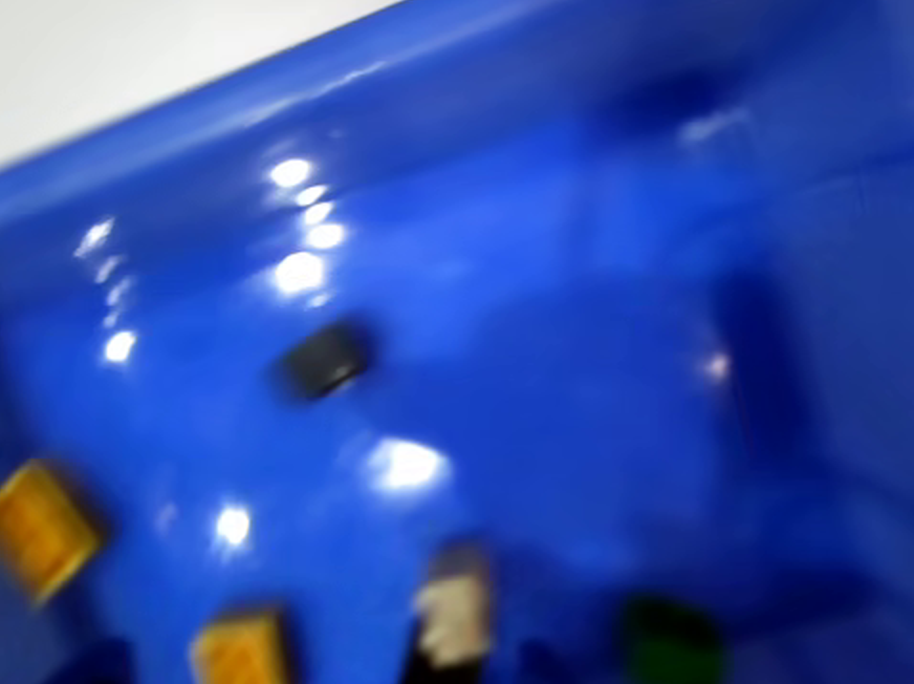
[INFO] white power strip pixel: can't see any white power strip
